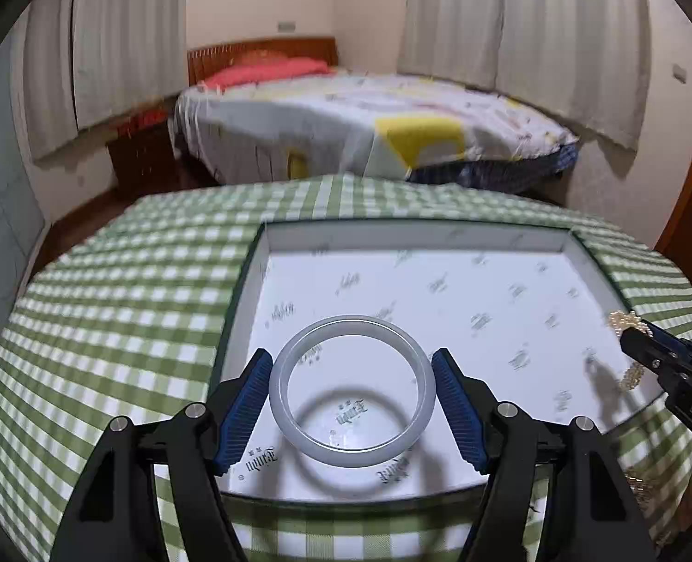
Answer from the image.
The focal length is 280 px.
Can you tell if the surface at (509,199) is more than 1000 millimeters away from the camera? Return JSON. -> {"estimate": false}
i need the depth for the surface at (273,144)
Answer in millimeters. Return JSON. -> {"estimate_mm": 613}
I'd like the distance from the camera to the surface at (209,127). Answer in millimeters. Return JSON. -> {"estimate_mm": 1005}
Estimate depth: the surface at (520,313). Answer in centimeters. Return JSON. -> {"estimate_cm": 20.3}
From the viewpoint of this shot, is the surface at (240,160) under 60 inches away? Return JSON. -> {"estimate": true}
